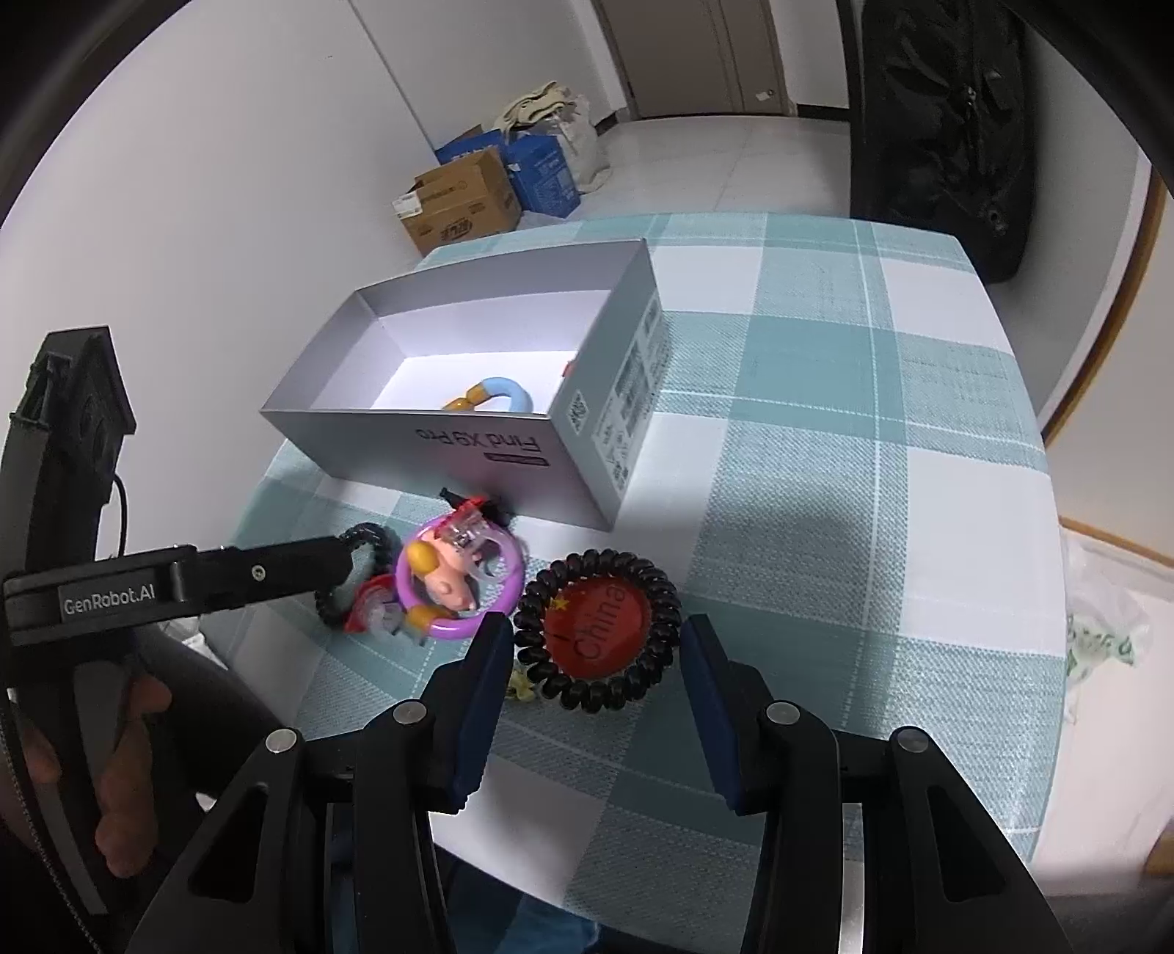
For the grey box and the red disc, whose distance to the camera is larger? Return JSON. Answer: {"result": "grey box"}
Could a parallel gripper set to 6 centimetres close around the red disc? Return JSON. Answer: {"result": true}
